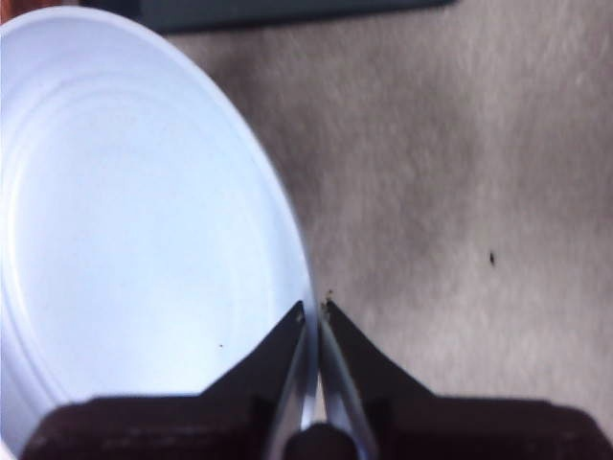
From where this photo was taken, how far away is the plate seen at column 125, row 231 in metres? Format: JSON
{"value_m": 0.179}
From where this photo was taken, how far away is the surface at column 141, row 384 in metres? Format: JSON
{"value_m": 0.187}
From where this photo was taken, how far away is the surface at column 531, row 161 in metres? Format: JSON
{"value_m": 0.205}
